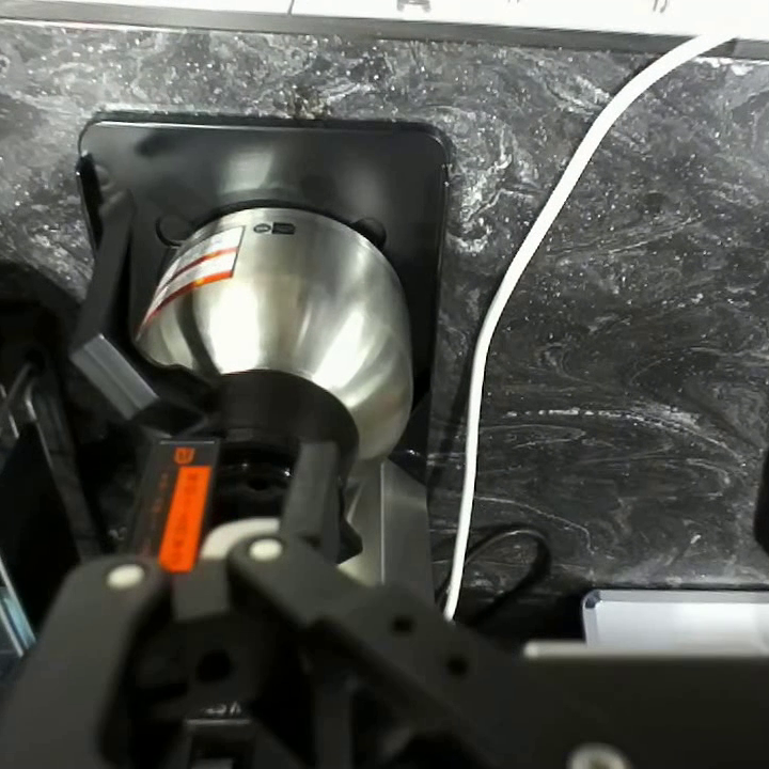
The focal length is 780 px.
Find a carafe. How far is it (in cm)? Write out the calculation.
Location: (291, 310)
Opposite edges: (169, 265), (412, 387)
Size in the image = sqrt((412 - 169)^2 + (387 - 265)^2) = 272 px
Real size ≈ 16.1 cm
Distance from the camera = focal length * real size / size in the image = 780 * 16.1 / 272 = 46.2 cm
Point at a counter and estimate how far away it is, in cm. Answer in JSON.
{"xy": [722, 320], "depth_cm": 58.1}
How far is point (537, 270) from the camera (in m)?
0.549
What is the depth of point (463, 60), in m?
0.457
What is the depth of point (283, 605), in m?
0.103
